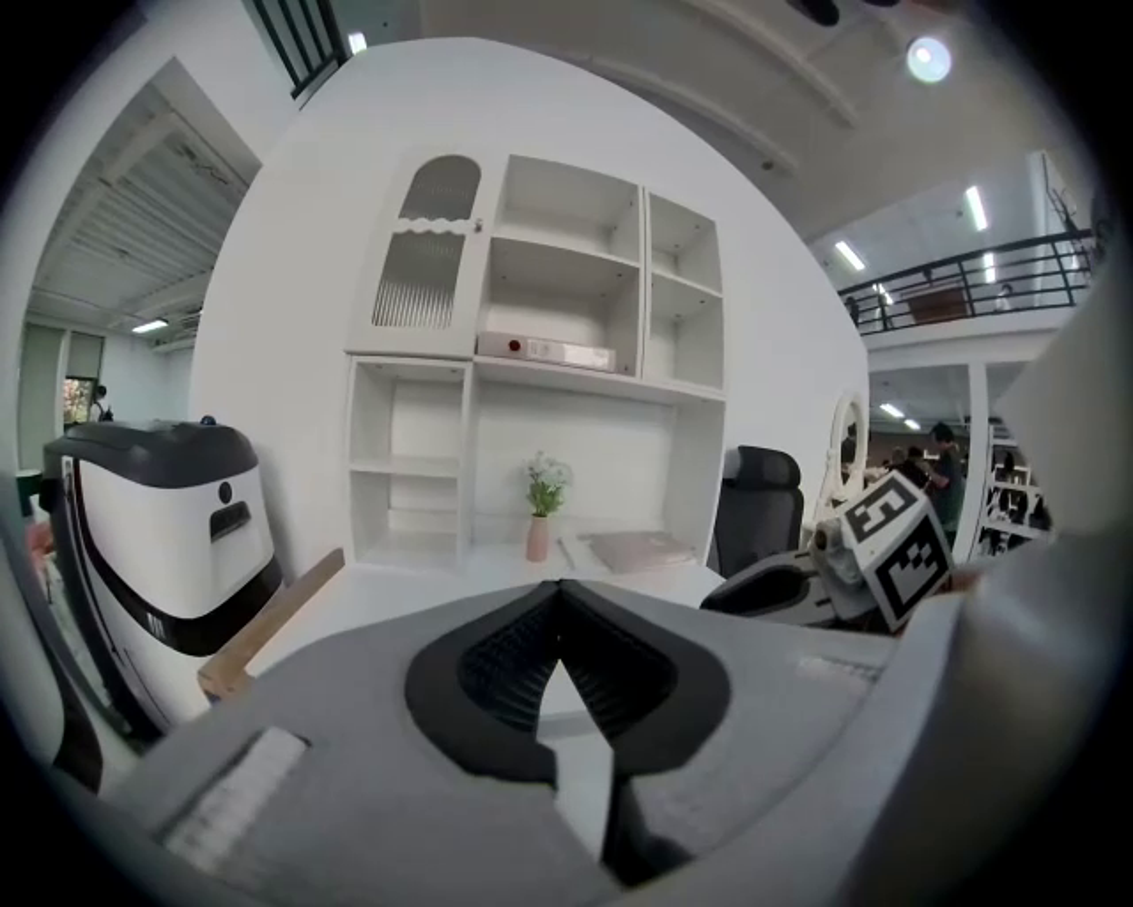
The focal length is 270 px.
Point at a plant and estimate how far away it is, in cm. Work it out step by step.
Position in the image: (549, 473)
Opposite edges: (547, 457), (553, 513)
Apparent size = √((553 − 547)² + (513 − 457)²) = 56 px
Physical size ≈ 15.8 cm
Depth = focal length × physical size ÷ apparent size = 270 × 15.8 ÷ 56 = 76.2 cm
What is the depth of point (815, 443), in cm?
122.4
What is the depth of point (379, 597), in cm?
44.6
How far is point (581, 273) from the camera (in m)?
0.70
